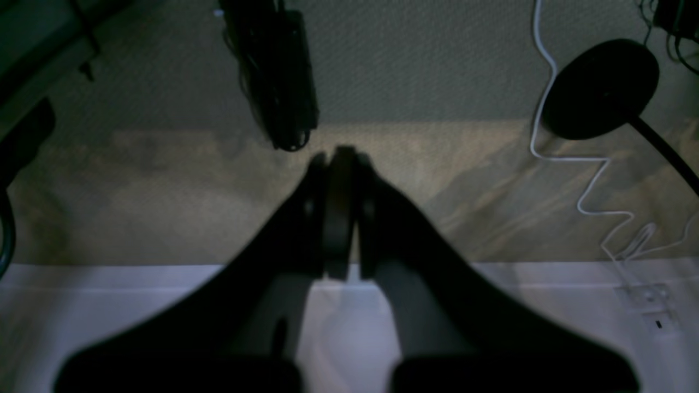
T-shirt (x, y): Not in frame.
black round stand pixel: (600, 87)
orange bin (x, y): Not in the image.
